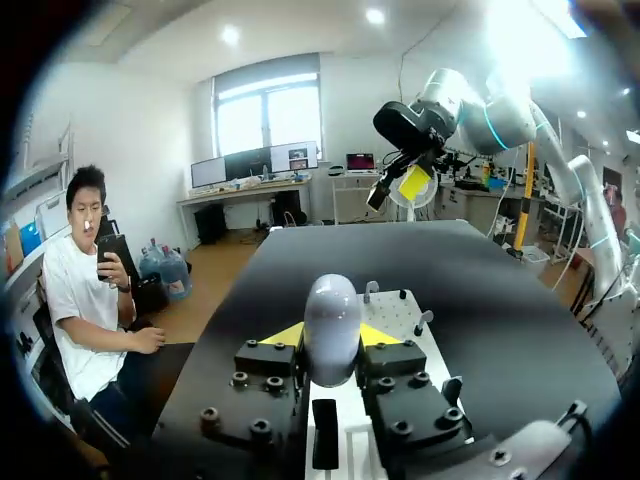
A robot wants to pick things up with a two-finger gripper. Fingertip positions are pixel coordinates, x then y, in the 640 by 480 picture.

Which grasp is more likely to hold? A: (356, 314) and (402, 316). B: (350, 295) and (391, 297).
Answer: B

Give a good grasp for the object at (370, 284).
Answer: [[352, 297], [387, 294]]

